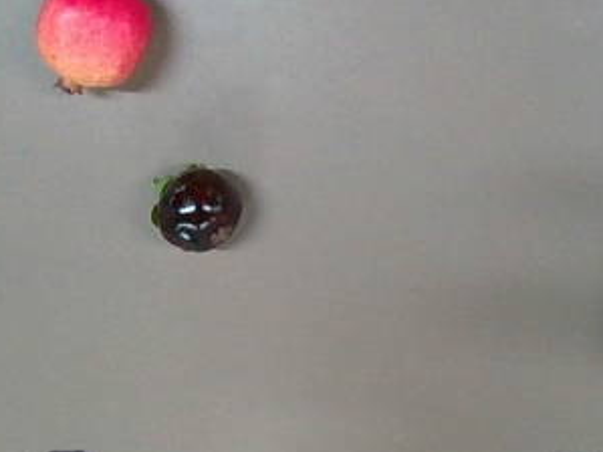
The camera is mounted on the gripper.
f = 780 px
Determine the physical width of the small dark fruit located at <196, 210>. Answer in cm. Round it. Reply in plain English.
About 6 centimetres across.
depth of the evenly red round fruit located at <93, 19>
Answer in cm. Round it. Reply in plain English.
52 centimetres, roughly.
